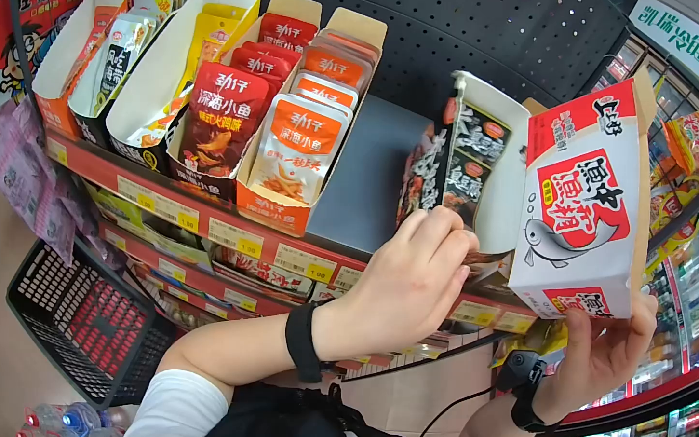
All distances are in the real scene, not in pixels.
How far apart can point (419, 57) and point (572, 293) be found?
14.61 inches

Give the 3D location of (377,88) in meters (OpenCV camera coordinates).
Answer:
(0.046, -0.207, 0.441)

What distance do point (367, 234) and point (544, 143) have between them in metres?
0.196

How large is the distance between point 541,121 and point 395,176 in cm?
18.4

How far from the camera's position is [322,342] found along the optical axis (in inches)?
8.35

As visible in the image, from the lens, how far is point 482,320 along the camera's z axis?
0.325 metres

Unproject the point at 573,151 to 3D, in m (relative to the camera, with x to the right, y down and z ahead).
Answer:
(0.177, -0.049, 0.181)

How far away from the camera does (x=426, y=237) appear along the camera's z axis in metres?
0.204

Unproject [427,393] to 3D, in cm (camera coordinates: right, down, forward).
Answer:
(40.4, 91.8, 132.1)

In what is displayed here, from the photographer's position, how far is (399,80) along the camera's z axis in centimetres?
41.8

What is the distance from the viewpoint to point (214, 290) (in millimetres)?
477

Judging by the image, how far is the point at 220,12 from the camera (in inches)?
11.00

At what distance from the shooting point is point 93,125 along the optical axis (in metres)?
0.216

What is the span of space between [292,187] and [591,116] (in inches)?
11.12

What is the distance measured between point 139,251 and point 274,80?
431 mm

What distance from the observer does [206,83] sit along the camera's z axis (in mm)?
218

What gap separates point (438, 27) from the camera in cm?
33.4
